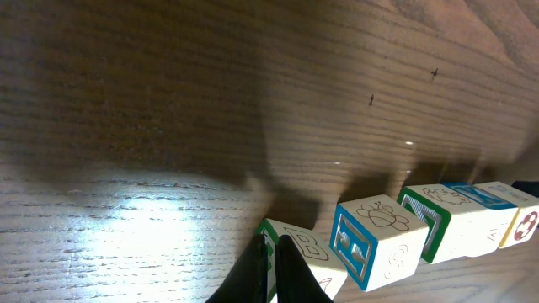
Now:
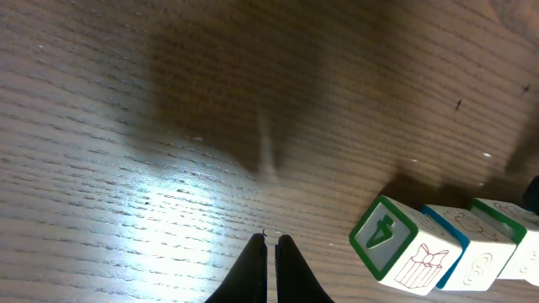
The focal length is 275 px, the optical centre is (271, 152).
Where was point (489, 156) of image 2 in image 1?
[412, 143]
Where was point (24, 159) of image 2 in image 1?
out of view
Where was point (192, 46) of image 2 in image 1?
[32, 88]
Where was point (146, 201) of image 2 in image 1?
[28, 272]
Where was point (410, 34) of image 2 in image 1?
[304, 36]
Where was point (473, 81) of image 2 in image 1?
[382, 73]
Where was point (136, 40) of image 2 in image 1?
out of view
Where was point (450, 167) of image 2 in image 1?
[375, 162]
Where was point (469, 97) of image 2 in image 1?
[381, 90]
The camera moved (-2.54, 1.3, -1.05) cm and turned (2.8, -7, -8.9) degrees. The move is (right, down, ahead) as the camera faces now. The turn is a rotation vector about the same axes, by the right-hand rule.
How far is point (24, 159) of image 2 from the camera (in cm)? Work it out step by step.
Same point in image 1: out of view, so can't triangulate
Estimated depth ≈ 9.2 cm
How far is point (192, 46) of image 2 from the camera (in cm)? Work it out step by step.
Same point in image 1: (32, 88)
Lens distortion: small
Corrected for the turn = (32, 88) rotated by (-2.8, 7, 8.9) degrees = (98, 77)
Parallax in x = 98 - 192 = -94 px
Pixels from centre = 98 - 271 = -173 px
Depth = (focal length * move right - pixels from centre * move ahead) / parallax = (275 * (-2.54) - (-173) * (-1.05)) / (-94) = (-698.5 - 181.65) / (-94) = -880.15 / (-94) = 9.4 cm
